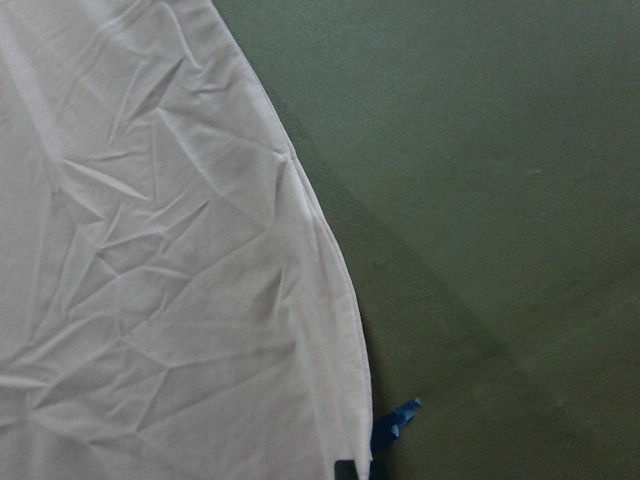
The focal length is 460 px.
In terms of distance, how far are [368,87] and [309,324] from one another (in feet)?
0.360

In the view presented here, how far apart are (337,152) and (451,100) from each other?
55 millimetres

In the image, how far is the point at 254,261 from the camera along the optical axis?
0.207 meters

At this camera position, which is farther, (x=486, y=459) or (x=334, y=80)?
(x=334, y=80)

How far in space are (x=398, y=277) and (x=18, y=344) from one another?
0.603ft

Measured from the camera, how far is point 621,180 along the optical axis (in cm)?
18.5

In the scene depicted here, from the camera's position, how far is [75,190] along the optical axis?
22.9 cm

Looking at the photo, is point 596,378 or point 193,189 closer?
point 596,378

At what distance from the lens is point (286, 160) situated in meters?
0.211

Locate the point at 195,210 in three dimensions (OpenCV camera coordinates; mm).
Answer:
(-59, -13, 216)

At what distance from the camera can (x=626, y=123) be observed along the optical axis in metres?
0.188

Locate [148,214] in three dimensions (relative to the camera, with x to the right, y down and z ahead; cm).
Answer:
(-8.2, -1.1, 22.0)

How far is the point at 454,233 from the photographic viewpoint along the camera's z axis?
0.194 m

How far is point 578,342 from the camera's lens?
17.9 centimetres

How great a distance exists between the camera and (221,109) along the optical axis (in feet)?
0.723

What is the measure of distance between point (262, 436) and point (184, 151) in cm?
13.4

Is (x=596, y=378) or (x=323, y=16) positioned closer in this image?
(x=596, y=378)

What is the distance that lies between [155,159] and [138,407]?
115 mm

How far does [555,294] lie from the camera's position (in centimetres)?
18.3

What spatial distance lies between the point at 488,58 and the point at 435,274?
0.098 m

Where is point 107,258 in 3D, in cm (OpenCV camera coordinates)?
(-10.2, 1.0, 22.0)
